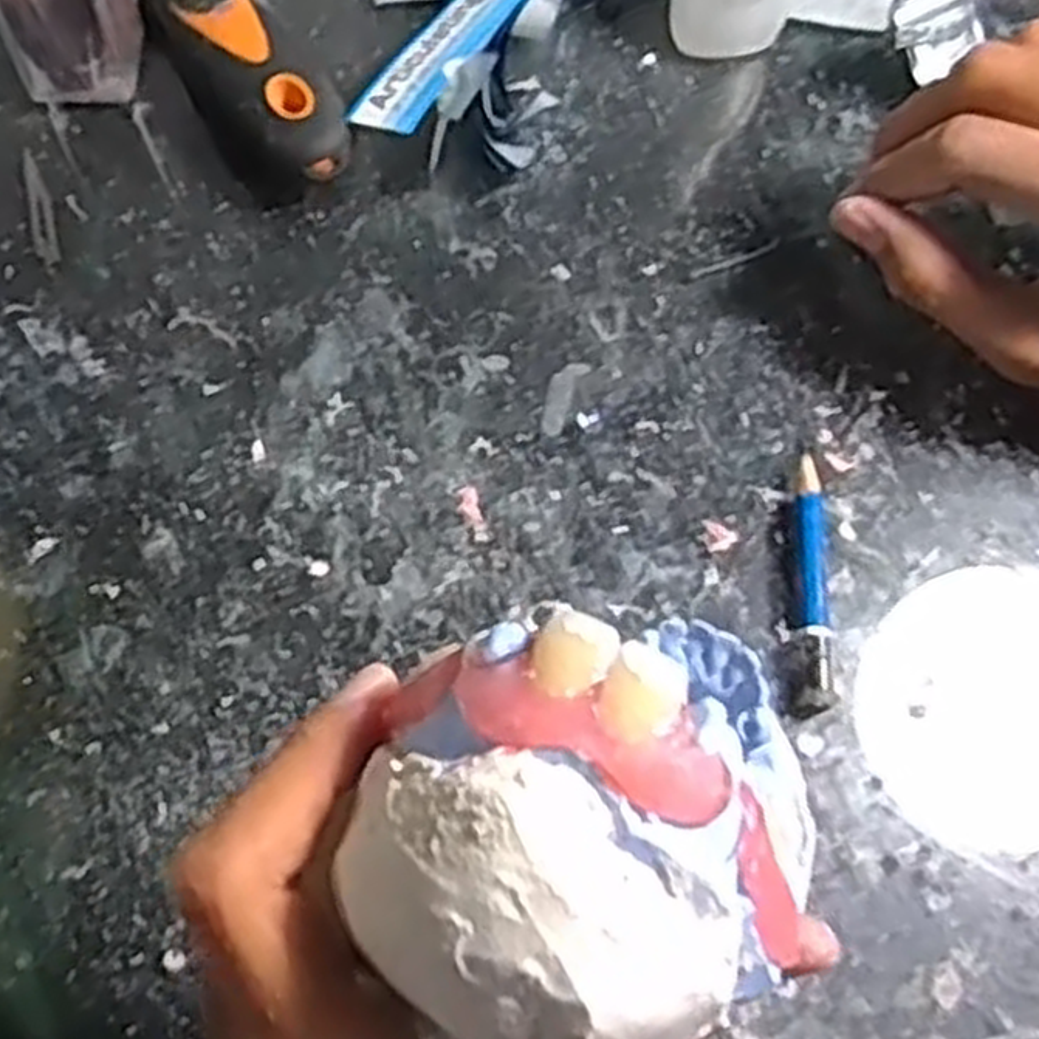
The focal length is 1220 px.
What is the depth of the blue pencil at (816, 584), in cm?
30.5
